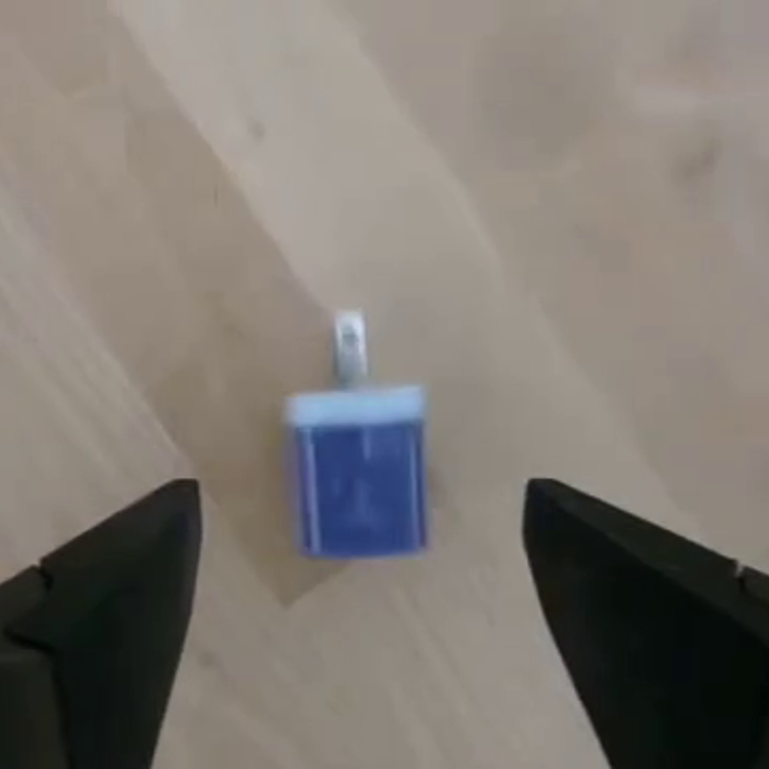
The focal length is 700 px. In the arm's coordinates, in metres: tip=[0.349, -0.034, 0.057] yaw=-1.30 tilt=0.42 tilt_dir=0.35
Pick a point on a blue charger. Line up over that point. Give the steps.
Blue charger: pixel (357, 471)
Where the gripper would land: (350, 488)
Offset right in the picture ≈ 0.002 m
Offset up in the picture ≈ 0.004 m
Picture right, in the arm's axes = (cos(yaw), sin(yaw)) = (cos(-1.30), sin(-1.30)) = (0.267, -0.964)
Picture up, in the arm's axes = (-sin(yaw), cos(yaw)) = (0.964, 0.267)
Move = offset right × picture right + offset up × picture up = 0.002 × (0.267, -0.964) + 0.004 × (0.964, 0.267) = (0.004, -0.001) m
New position = tip + move = (0.349, -0.034) + (0.004, -0.001) = (0.353, -0.035) m
Length of the move = √(0.004² + (-0.001)²) = 0.004 m
Lined up before the move (within 0.02 m)? 0.004 < 0.02, so yes
